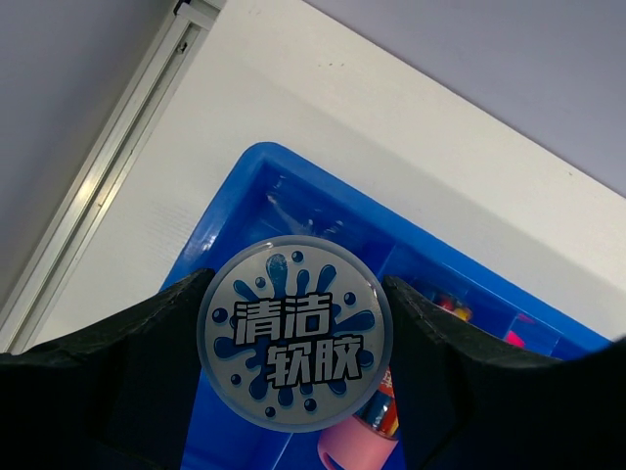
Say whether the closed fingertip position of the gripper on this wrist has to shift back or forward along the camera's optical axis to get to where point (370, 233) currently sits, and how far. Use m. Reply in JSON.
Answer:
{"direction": "forward", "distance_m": 0.059}

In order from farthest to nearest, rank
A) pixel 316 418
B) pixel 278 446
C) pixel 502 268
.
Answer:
pixel 502 268 > pixel 278 446 > pixel 316 418

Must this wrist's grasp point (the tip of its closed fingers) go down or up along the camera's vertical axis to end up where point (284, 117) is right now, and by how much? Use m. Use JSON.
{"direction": "up", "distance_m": 0.101}

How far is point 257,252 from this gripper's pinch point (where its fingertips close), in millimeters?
31

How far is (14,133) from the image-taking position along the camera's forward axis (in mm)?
213

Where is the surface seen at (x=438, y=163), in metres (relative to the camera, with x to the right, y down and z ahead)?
(0.091, -0.055, 0.278)

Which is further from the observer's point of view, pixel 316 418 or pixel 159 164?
pixel 159 164

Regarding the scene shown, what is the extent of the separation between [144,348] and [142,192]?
19.1cm

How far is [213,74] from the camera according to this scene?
0.26 metres

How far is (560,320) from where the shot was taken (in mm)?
199

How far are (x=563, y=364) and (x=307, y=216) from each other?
0.709 ft

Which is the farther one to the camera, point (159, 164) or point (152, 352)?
point (159, 164)

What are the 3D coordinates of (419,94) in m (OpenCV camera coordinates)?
(0.077, -0.104, 0.277)

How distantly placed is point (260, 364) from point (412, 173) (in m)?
0.20

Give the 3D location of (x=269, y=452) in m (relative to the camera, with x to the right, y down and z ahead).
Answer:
(-0.026, 0.129, 0.229)

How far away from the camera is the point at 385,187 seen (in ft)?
0.90

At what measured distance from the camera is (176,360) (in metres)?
0.11

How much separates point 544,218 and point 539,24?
14.7 cm

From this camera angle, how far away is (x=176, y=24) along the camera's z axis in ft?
0.91

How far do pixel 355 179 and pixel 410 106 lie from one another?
67mm

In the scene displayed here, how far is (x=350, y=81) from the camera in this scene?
271 mm

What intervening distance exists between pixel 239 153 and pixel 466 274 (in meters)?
0.16

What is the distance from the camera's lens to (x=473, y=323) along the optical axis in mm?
240

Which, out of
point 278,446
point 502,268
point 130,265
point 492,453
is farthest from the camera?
point 502,268

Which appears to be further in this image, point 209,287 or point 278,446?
point 278,446

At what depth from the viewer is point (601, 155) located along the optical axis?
0.27 m

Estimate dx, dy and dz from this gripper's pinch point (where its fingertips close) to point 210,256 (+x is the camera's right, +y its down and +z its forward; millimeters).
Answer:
(-42, -8, 32)
